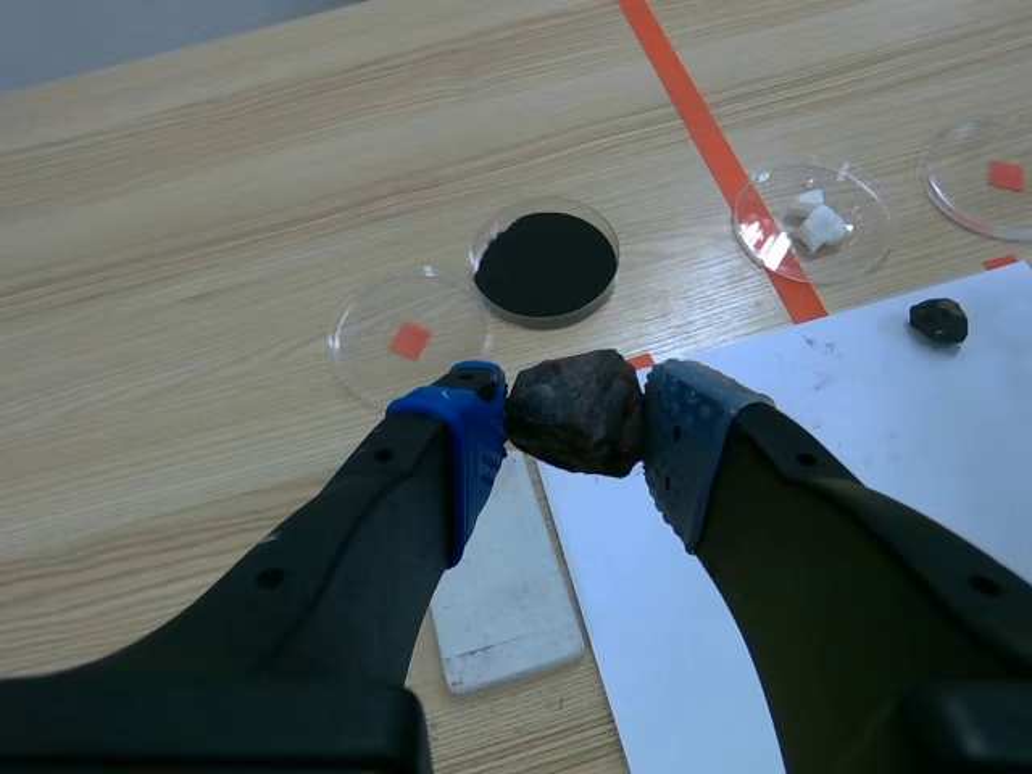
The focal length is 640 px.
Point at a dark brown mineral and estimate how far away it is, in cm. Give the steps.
Pixel: (574, 410)
Opposite edges: (507, 413), (642, 413)
Apparent size = 642 - 507 = 135 px
Physical size ~ 3.1 cm
Distance from the camera = focal length * physical size / apparent size = 640 * 3.1 / 135 = 14.7 cm
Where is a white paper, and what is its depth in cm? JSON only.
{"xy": [929, 423], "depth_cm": 32.0}
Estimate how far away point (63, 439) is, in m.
0.36
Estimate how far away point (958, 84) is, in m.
0.42
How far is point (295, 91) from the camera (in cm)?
47.7
